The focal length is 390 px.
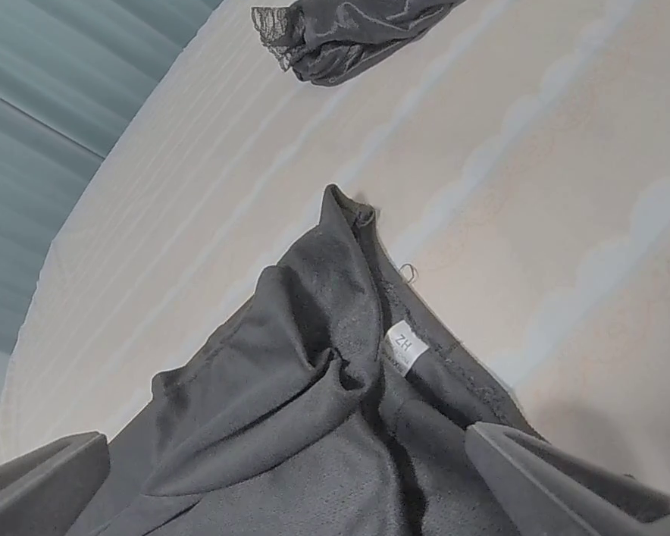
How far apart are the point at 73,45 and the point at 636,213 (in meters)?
1.649

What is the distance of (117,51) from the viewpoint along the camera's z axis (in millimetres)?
1190

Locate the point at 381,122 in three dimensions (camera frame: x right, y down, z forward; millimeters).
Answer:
(32, -92, 244)

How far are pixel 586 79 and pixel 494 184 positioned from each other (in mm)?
68

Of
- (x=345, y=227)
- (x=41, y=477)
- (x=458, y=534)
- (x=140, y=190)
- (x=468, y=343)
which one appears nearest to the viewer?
(x=41, y=477)

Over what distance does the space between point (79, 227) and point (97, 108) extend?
0.673 metres

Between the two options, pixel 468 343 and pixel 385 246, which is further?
pixel 385 246

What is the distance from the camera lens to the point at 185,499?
197mm

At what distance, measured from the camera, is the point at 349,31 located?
10.55 inches

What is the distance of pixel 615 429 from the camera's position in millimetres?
106

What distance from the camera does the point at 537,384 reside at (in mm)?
129

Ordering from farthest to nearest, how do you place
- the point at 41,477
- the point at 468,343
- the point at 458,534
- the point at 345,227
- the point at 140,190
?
the point at 140,190, the point at 345,227, the point at 468,343, the point at 458,534, the point at 41,477

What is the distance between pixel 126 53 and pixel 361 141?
1427 mm

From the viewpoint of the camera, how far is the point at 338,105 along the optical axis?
28.8 cm

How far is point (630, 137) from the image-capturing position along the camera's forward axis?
0.443ft

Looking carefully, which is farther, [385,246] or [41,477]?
[385,246]

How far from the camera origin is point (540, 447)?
0.264ft

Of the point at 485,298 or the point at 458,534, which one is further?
the point at 485,298

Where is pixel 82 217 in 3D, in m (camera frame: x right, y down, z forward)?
(-0.738, -0.140, 1.001)

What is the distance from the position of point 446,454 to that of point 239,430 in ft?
0.343

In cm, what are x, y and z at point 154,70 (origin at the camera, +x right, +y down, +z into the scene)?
(-67.5, -75.5, 128.6)

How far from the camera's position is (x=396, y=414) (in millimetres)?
146
